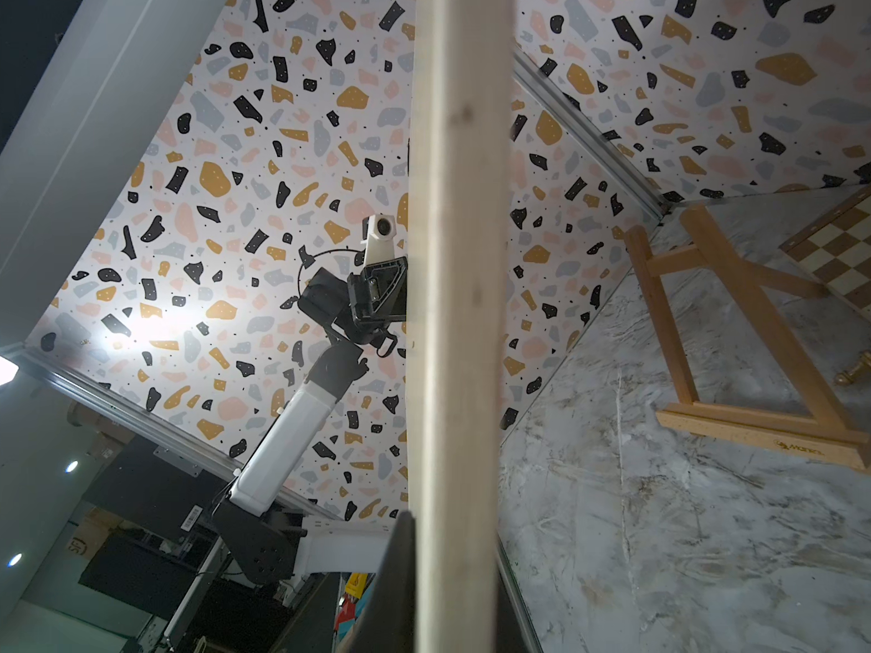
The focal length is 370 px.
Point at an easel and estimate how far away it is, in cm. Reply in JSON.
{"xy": [823, 437], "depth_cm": 33.3}
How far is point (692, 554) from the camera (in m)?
0.42
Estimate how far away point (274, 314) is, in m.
0.82
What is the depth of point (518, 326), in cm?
88.5
